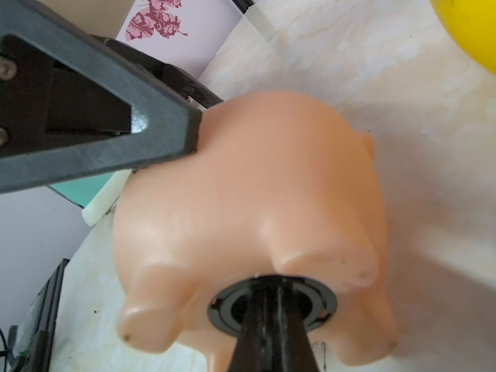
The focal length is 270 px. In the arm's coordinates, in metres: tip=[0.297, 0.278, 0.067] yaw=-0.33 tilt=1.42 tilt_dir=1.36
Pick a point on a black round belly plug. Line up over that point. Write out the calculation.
Black round belly plug: pixel (323, 304)
Going straight down, the gripper lands at: (274, 302)
Gap right in the picture ≈ 0.016 m
Gap up in the picture ≈ -0.003 m
Picture right, in the arm's axes = (cos(yaw), sin(yaw)) = (cos(-0.33), sin(-0.33)) = (0.946, -0.324)
Picture up, in the arm's axes = (-sin(yaw), cos(yaw)) = (0.324, 0.946)
Move = gap right × picture right + gap up × picture up = 0.016 × (0.946, -0.324) + (-0.003) × (0.324, 0.946) = (0.014, -0.008) m
Goal = tip + move = (0.297, 0.278) + (0.014, -0.008) = (0.311, 0.270) m
Length of the move = √(0.014² + (-0.008)²) = 0.016 m
Lined up to begin with (within 0.02 m)? 0.016 < 0.02, so yes
